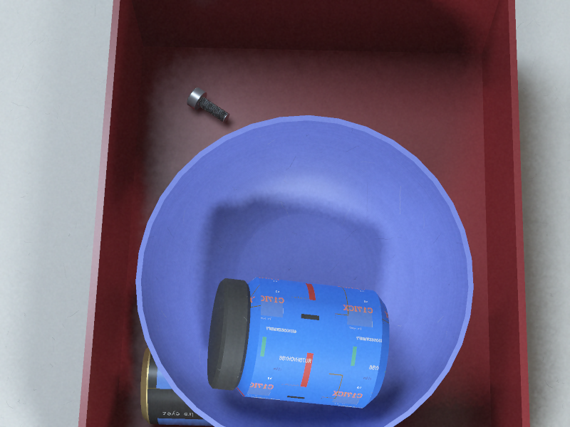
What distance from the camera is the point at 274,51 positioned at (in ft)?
3.020

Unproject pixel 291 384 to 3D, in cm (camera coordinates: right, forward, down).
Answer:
(0.4, 69.6, 9.6)

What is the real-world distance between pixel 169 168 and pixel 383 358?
0.263 meters

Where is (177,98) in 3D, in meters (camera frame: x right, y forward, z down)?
(-0.079, 0.909, -0.084)

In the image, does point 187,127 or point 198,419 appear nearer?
point 198,419

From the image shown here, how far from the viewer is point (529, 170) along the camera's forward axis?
89.2 cm

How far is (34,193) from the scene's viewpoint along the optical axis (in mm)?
889

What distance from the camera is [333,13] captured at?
2.838 ft

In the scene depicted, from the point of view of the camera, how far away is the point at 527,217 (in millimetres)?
880

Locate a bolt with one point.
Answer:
[204, 103]

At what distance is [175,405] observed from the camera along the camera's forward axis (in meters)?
0.789

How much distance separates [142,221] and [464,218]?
228 millimetres

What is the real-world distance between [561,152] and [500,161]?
0.098 metres

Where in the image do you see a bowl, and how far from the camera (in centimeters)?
(310,232), 76.5 centimeters

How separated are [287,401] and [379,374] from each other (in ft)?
0.252

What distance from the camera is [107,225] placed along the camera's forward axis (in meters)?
0.774

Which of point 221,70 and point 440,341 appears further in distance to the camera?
point 221,70

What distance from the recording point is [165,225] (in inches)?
28.75
